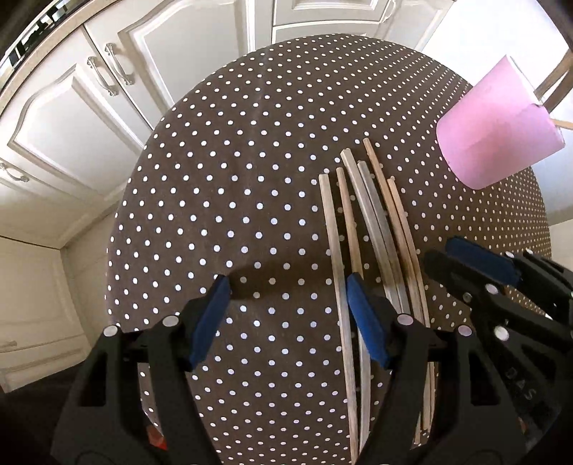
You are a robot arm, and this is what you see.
What is the depth value of the surface at (180, 227)? No need to be exact. Answer: 5 inches.
How far into the scene is the surface at (163, 97), counting from the camera? No need to be exact. Answer: 18 inches.
From where this photo was taken, how far away is the surface at (282, 205)? No need to be exact. Answer: 5 inches.
Which is at a greater distance from the camera, the surface at (282, 174) or the surface at (302, 63)? Answer: The surface at (302, 63).
